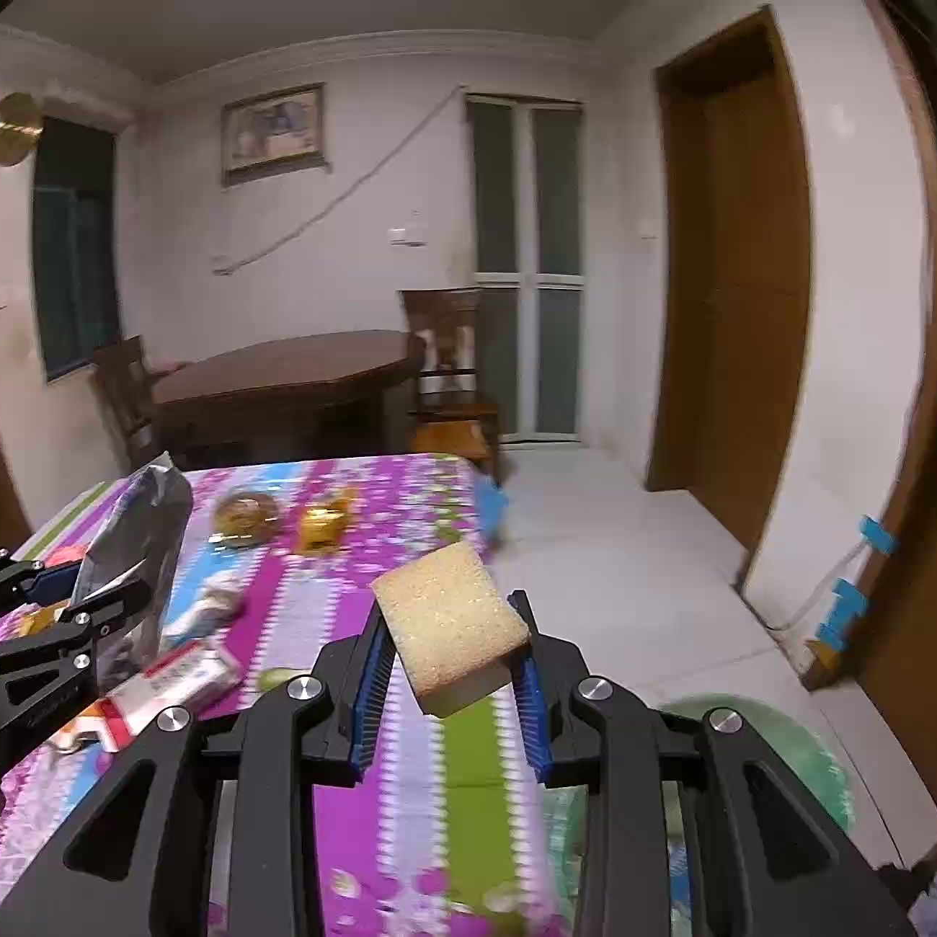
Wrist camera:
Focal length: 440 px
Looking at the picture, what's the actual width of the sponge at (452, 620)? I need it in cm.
Just about 2.8 centimetres.
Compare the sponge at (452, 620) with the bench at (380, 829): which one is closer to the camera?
The sponge is nearer.
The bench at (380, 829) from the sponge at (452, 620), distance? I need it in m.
Estimated: 0.227 metres.
